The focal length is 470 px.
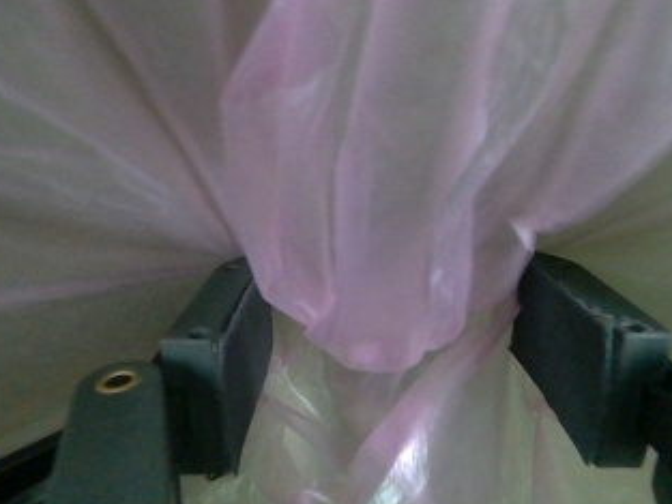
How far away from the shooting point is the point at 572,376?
0.261ft

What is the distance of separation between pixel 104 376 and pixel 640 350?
0.078 metres

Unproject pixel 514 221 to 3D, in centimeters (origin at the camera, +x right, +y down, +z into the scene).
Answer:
(3.6, -0.6, 9.3)

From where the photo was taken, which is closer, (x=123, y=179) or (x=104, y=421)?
(x=104, y=421)

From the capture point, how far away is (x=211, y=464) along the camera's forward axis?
74 mm

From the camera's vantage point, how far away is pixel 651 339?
0.067 metres

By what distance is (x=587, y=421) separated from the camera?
76 millimetres

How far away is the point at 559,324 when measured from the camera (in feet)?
0.274

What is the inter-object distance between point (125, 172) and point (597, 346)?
0.310 ft

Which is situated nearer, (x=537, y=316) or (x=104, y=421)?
(x=104, y=421)

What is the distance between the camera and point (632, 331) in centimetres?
6.8

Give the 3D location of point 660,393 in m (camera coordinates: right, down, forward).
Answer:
(0.048, 0.021, 0.067)

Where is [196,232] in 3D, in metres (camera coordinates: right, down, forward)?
(-0.033, -0.005, 0.111)

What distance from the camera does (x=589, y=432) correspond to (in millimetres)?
75

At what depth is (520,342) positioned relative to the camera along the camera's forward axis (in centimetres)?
10.4

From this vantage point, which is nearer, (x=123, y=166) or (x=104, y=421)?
(x=104, y=421)

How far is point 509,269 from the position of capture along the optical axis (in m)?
0.099

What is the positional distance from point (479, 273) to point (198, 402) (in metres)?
0.062

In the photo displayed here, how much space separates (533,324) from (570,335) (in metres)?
0.014
